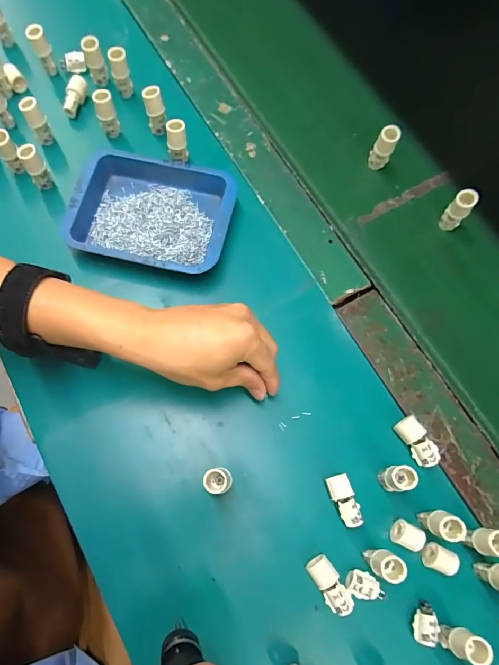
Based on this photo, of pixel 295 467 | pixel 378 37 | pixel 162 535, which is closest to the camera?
pixel 162 535

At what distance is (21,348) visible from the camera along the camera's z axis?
0.260m

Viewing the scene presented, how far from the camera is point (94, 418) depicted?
0.314 metres

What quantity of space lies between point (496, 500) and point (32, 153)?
0.542 meters

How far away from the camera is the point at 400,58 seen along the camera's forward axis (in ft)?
2.223

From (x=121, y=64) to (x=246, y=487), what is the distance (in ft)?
1.512

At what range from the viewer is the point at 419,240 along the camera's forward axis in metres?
0.436

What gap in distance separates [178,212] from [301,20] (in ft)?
1.036

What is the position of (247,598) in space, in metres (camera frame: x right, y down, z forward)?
(-0.002, 0.219, 0.267)

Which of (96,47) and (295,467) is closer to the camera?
(295,467)

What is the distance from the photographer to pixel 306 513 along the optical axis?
0.301 meters

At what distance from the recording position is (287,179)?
438mm

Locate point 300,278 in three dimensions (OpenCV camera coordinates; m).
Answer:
(0.048, -0.049, 0.387)

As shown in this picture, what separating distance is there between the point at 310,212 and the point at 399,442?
25.2 cm

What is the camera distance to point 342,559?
0.935 ft

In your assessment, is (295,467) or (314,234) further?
(314,234)

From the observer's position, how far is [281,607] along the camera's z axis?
0.872 feet

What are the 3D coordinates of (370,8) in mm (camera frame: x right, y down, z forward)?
(168, -458, 640)

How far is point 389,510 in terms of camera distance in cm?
31.0

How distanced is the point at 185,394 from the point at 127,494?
0.338 ft

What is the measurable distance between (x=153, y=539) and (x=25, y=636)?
0.457 ft

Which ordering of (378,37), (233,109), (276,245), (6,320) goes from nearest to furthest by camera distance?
(6,320) < (276,245) < (233,109) < (378,37)

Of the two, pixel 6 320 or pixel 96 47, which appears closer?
pixel 6 320
